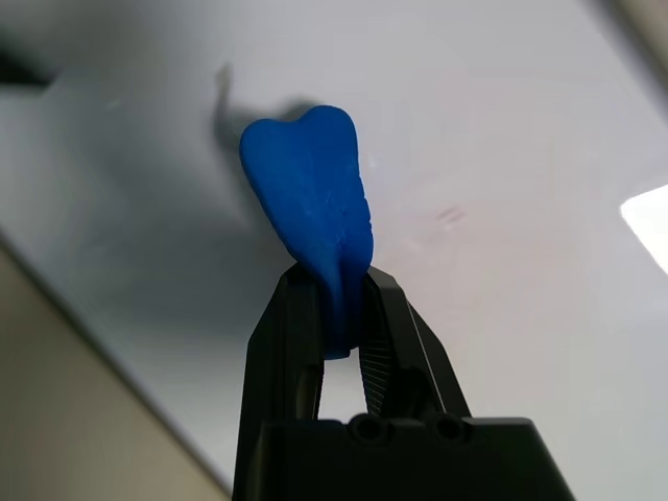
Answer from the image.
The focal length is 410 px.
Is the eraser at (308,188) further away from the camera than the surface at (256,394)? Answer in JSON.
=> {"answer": true}
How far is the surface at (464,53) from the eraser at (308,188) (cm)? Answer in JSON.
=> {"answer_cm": 7.0}
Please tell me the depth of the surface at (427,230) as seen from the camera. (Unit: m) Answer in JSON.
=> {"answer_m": 0.148}
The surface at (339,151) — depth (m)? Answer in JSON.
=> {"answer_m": 0.117}
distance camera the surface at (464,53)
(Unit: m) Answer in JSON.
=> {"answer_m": 0.132}
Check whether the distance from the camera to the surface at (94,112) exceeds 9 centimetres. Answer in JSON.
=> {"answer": true}
